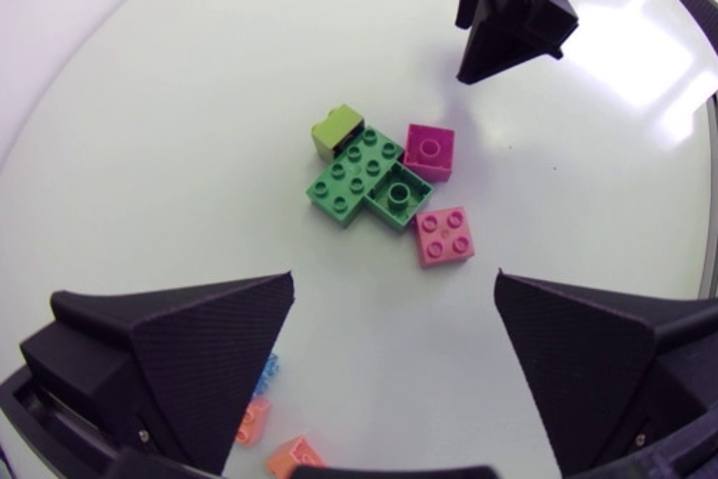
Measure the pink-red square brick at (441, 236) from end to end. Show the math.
Physical size ~ 3.3 cm
Endpoints: (417, 241), (469, 231)
Apparent size = sqrt((469 - 417)**2 + (241 - 231)**2) = 53 px
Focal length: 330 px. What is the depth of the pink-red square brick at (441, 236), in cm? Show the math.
Depth = focal length * physical size / apparent size = 330 * 3.3 / 53 = 20.5 cm
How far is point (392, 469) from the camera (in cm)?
15.5
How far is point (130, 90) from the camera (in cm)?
25.8
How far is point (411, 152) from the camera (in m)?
0.213
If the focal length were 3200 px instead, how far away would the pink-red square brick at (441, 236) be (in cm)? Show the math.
Depth = focal length * physical size / apparent size = 3200 * 3.3 / 53 = 199.2 cm
